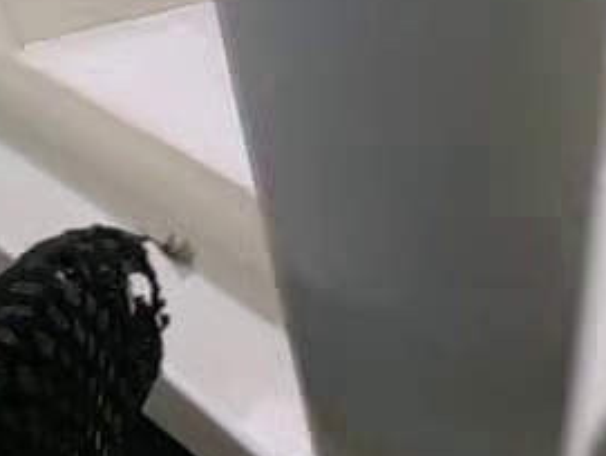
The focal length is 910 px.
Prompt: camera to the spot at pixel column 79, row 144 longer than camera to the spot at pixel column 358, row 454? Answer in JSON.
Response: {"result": true}

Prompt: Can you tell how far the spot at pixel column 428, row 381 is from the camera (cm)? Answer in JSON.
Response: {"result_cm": 9.1}

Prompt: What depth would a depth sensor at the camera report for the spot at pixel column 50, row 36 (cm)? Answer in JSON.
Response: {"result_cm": 32.3}

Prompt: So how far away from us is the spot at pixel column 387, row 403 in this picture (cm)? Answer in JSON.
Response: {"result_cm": 9.2}

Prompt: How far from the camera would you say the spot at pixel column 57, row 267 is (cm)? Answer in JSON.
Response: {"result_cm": 8.8}

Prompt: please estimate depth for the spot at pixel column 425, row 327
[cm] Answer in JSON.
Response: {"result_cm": 8.7}

